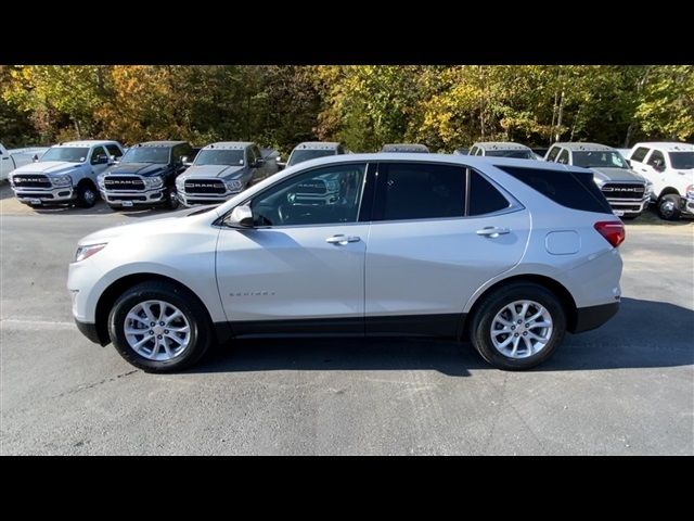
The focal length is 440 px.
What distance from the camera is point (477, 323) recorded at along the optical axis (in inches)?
142

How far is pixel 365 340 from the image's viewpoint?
425cm

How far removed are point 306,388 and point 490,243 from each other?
1833 millimetres

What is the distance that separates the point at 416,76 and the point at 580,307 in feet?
54.9

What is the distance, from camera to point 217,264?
346 cm

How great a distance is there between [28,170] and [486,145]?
12642 mm

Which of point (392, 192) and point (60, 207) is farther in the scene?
point (60, 207)

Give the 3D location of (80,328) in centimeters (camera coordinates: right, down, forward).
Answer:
(-218, 56, 362)

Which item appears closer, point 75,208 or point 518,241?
point 518,241

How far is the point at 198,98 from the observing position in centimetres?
2009

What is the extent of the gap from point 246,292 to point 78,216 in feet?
33.4

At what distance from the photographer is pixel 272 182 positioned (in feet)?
11.7

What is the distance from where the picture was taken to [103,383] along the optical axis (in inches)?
140

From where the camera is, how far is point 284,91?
21.7m

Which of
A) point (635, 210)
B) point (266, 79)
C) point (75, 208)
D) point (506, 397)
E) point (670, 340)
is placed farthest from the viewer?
point (266, 79)

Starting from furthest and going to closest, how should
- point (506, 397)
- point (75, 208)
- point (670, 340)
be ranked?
point (75, 208)
point (670, 340)
point (506, 397)

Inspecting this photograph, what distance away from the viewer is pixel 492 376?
3.62 metres

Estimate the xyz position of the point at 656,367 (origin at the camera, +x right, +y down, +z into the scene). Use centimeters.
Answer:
(260, 90, 372)

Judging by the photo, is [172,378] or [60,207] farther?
[60,207]

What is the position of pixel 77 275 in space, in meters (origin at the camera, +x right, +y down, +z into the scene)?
(-2.19, 0.12, 3.60)

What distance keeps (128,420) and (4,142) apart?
2713 cm

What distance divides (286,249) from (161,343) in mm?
1338

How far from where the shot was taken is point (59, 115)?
21938 millimetres
